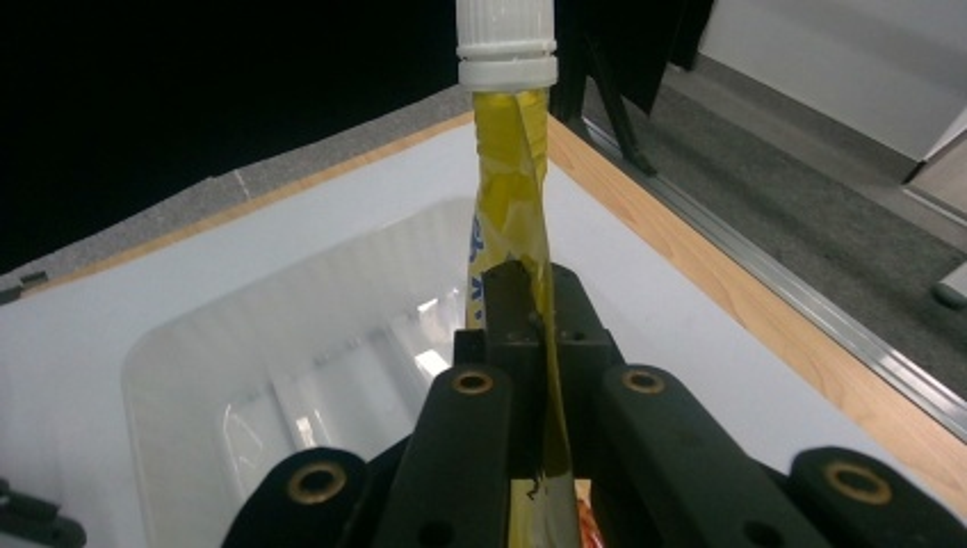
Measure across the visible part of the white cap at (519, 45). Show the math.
Physical span ≈ 1.9 cm
Opposite edges: (459, 45), (555, 45)
Apparent span = 555 − 459 = 96 px
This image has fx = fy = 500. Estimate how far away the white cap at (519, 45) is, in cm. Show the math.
Distance = focal length × physical span ÷ apparent span = 500 × 1.9 ÷ 96 = 9.9 cm
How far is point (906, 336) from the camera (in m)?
1.09
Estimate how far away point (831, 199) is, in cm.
135.2
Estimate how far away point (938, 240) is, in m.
1.25
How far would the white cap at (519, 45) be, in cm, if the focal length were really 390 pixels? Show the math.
Distance = focal length × physical span ÷ apparent span = 390 × 1.9 ÷ 96 = 7.7 cm
